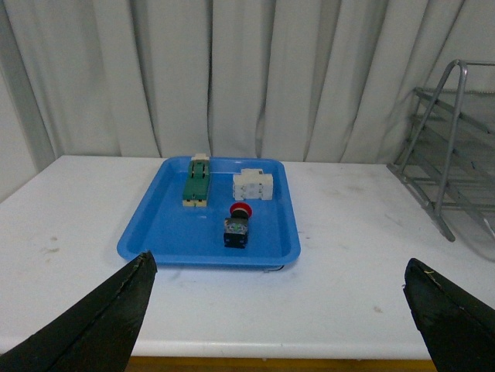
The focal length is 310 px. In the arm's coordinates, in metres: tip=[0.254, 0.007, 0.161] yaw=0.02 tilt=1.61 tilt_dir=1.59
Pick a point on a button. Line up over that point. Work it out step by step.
Button: pixel (237, 225)
Going straight down, the gripper lands: below the image
Gap right in the image ~ -0.017 m
Gap up in the image ~ 0.315 m
Image right, in the arm's axes = (cos(yaw), sin(yaw)) = (cos(0.02), sin(0.02)) = (1.000, 0.020)
Image up, in the arm's axes = (-sin(yaw), cos(yaw)) = (-0.020, 1.000)
Move = gap right * image right + gap up * image up = -0.017 * (1.000, 0.020) + 0.315 * (-0.020, 1.000) = (-0.023, 0.315) m
Target = tip + move = (0.254, 0.007) + (-0.023, 0.315) = (0.231, 0.322) m
Length of the move = sqrt((-0.023)**2 + 0.315**2) = 0.316 m
Lined up before the move (within 0.02 m)? 0.316 >= 0.02, so no
